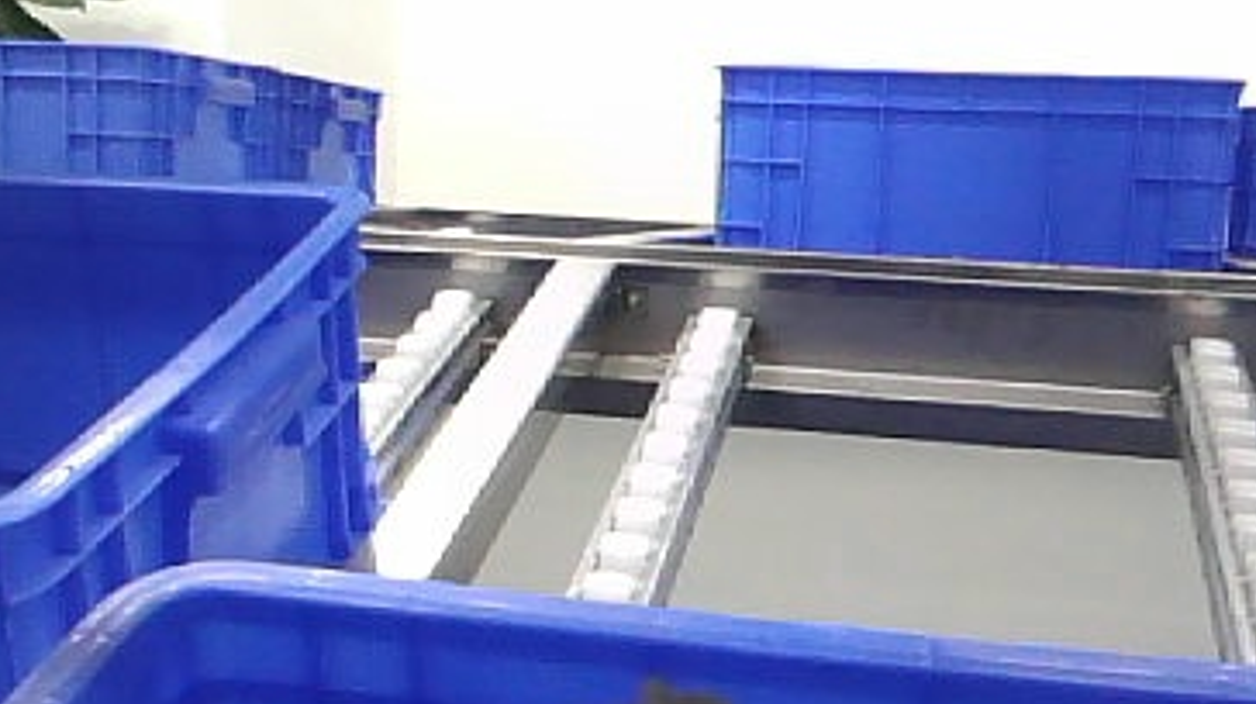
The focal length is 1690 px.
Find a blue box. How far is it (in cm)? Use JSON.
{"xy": [1023, 167], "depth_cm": 142.7}
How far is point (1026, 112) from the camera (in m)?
1.418
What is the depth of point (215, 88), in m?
1.654
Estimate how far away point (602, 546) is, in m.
0.816
